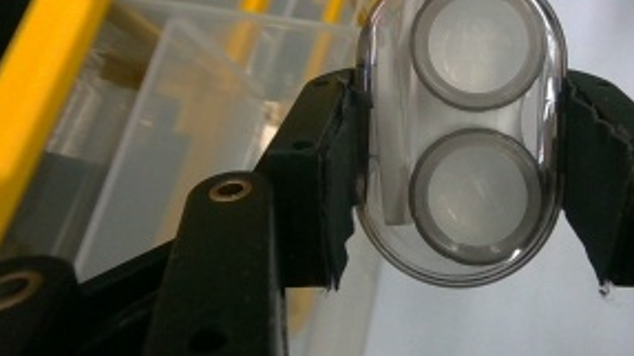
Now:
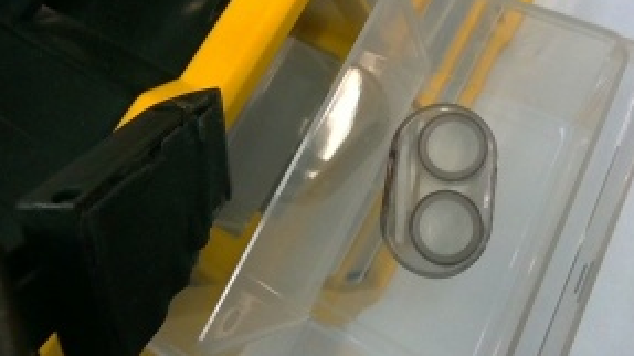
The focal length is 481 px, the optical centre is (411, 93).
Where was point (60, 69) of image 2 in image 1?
out of view
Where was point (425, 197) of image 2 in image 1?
hidden
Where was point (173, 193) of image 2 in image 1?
on the gripper
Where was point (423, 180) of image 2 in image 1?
hidden
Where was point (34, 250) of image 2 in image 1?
on the gripper
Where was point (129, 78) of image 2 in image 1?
out of view
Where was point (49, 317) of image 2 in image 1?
on the gripper
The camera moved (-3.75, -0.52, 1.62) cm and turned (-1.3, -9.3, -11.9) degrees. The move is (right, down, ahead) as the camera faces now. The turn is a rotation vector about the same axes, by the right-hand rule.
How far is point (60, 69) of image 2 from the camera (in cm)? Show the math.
In image 1: out of view, so can't triangulate
Depth by eye: about 12.3 cm
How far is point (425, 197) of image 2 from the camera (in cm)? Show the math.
In image 1: hidden, so can't triangulate
Depth by eye: about 17.8 cm
